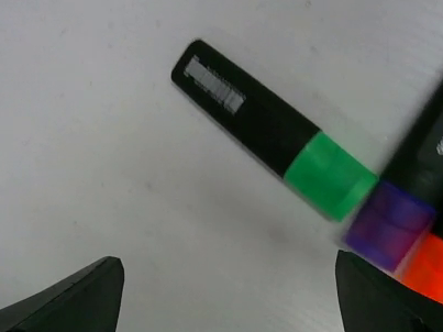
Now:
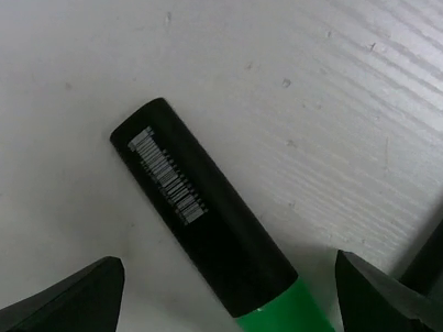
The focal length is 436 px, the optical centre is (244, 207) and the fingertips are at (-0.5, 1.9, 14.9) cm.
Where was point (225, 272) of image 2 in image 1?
[263, 140]
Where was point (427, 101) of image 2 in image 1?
[418, 5]
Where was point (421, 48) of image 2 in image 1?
out of view
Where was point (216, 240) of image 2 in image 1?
[256, 119]
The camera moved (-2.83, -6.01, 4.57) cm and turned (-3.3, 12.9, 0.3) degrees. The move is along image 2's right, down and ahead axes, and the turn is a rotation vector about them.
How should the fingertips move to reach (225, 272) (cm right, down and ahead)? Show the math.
In image 1: (263, 140)
Lens distortion: small
Without the rotation = (263, 140) rotated by (3.3, -12.9, -0.3) degrees = (163, 113)
Parallax in y = 113 - 272 = -159 px
Pixels from centre = 113 - 207 = -94 px
Depth = (focal length · move down - pixels from centre · move ahead) / parallax = (436 · (-6.01) - (-94) · 4.57) / (-159) = (-2620.36 - (-429.58)) / (-159) = -2190.78 / (-159) = 13.8 cm
Right of the camera = (x - centre x) · depth / focal length = (225 - 244) · 13.8 / 436 = -0.6 cm
Down from the camera = (y - centre y) · depth / focal length = (272 - 207) · 13.8 / 436 = 2.1 cm
From the fingertips = (right, down, depth) - fingertips = (-0.6, 2.1, 13.8) - (-0.5, 1.9, 14.9) = (-0.1, 0.2, -1.1) cm
Between the fingers? yes
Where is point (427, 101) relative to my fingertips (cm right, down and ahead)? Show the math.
In image 1: (418, 5)
Lens distortion: small
Without the rotation = (418, 5) rotated by (3.3, -12.9, -0.3) degrees = (314, -14)
Parallax in y = -14 - 101 = -115 px
Pixels from centre = -14 - 207 = -221 px
Depth = (focal length · move down - pixels from centre · move ahead) / parallax = (436 · (-6.01) - (-221) · 4.57) / (-115) = (-2620.36 - (-1009.97)) / (-115) = -1610.39 / (-115) = 14.0 cm
Right of the camera = (x - centre x) · depth / focal length = (427 - 244) · 14.0 / 436 = 5.9 cm
Down from the camera = (y - centre y) · depth / focal length = (101 - 207) · 14.0 / 436 = -3.4 cm
From the fingertips = (right, down, depth) - fingertips = (5.9, -3.4, 14.0) - (-0.5, 1.9, 14.9) = (6.4, -5.3, -0.9) cm
Between the fingers? no
